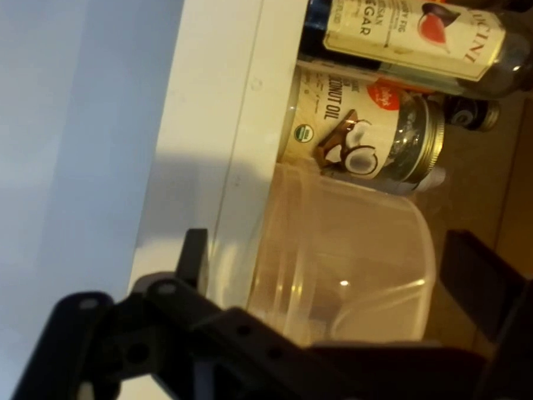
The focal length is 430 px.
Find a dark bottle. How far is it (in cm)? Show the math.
Location: (427, 46)
Edge pixels: (446, 93), (461, 7)
Apparent size = √((461 - 446)² + (93 - 7)²) = 87 px
Actual size ≈ 5.4 cm
Depth = focal length · actual size / apparent size = 430 · 5.4 / 87 = 26.7 cm
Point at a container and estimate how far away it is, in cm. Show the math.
Location: (345, 270)
Edge pixels: (259, 247), (433, 284)
Apparent size = √((433 - 259)² + (284 - 247)²) = 178 px
Actual size ≈ 7.7 cm
Depth = focal length · actual size / apparent size = 430 · 7.7 / 178 = 18.6 cm
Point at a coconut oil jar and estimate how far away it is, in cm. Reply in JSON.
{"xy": [363, 128], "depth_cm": 31.8}
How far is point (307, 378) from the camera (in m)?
0.074
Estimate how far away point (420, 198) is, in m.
0.459
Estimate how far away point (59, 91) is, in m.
0.458
